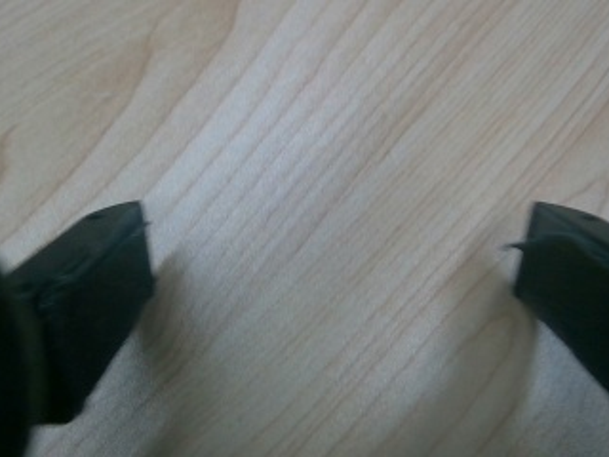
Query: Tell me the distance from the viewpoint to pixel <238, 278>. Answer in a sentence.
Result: From the lens, pixel <238, 278> is about 100 mm away.
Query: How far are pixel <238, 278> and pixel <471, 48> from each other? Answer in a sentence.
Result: Pixel <238, 278> and pixel <471, 48> are 102 mm apart.
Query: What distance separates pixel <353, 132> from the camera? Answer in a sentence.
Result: From where the picture was taken, pixel <353, 132> is about 117 mm away.
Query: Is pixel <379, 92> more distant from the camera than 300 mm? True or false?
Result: false
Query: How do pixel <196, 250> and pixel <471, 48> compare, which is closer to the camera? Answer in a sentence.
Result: Of pixel <471, 48> and pixel <196, 250>, the one nearer the lens is pixel <196, 250>.
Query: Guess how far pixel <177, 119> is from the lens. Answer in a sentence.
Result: The scene depth at pixel <177, 119> is 119 mm.
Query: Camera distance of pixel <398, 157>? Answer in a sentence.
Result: In this image, the depth of pixel <398, 157> is roughly 114 mm.
